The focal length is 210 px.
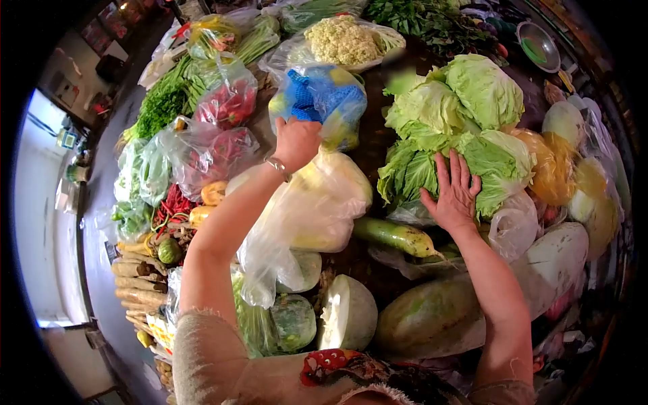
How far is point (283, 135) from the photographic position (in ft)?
1.183

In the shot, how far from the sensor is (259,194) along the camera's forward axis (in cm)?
31.7

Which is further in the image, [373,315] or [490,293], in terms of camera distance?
[373,315]

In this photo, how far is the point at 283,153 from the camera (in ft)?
1.116

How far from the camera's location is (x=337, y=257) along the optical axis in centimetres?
49.0

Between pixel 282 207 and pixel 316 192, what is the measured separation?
0.248 ft

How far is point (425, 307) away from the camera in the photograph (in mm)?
330

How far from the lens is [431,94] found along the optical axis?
1.210 feet

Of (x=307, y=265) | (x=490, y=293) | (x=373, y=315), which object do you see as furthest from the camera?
(x=307, y=265)

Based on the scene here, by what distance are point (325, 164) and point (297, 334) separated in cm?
37.9

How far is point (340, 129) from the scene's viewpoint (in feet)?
1.480

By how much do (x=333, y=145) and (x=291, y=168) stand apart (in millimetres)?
155

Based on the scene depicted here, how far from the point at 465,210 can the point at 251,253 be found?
0.421 m

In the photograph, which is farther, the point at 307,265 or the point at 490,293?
the point at 307,265

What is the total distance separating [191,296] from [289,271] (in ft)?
0.674

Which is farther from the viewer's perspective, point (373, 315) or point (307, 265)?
point (307, 265)

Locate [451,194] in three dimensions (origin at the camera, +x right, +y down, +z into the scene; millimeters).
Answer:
(236, -17, 361)

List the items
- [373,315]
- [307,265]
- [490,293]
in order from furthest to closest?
1. [307,265]
2. [373,315]
3. [490,293]

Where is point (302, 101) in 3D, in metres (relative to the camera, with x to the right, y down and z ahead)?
(-0.074, -0.255, 0.476)

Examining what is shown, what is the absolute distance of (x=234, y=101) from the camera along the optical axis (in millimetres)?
530

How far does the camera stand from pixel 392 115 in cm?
47.2

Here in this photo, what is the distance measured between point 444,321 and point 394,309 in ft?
0.356

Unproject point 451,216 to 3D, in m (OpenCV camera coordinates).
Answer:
(0.236, 0.026, 0.360)
